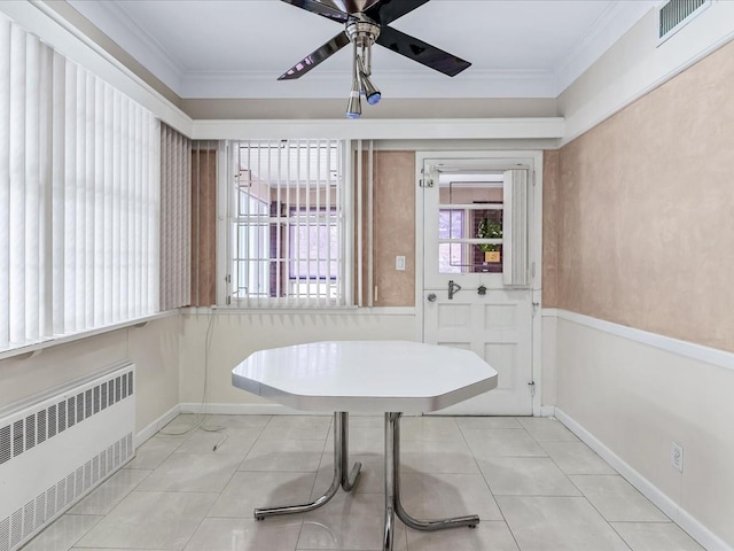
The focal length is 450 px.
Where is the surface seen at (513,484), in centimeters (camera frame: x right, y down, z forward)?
(79, 113, 241)

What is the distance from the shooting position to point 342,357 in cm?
219

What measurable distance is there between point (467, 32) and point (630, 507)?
2849mm

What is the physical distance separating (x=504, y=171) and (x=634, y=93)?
1169 mm

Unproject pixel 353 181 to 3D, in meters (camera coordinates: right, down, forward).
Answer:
(-0.10, -0.73, 3.50)

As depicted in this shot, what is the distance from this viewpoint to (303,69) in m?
2.18

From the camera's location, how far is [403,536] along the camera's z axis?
1940 millimetres

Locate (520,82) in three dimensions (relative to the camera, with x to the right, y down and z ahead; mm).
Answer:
(1188, -1499, 3477)

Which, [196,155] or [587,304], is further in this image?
[196,155]

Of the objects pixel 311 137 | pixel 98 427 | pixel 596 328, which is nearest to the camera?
pixel 98 427

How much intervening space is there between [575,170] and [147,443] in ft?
11.4

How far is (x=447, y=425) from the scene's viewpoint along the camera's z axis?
131 inches

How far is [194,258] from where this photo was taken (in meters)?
3.55

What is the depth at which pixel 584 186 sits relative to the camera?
304 cm

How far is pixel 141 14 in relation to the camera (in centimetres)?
267

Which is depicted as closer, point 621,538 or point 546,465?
point 621,538

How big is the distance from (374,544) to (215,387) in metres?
2.10

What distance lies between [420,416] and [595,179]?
7.00 feet

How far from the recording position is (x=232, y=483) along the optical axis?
240 centimetres

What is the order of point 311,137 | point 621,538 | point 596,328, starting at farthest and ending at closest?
point 311,137 > point 596,328 > point 621,538

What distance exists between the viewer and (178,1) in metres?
2.56

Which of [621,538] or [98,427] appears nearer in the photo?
[621,538]

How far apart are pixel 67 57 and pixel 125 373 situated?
1.66 meters
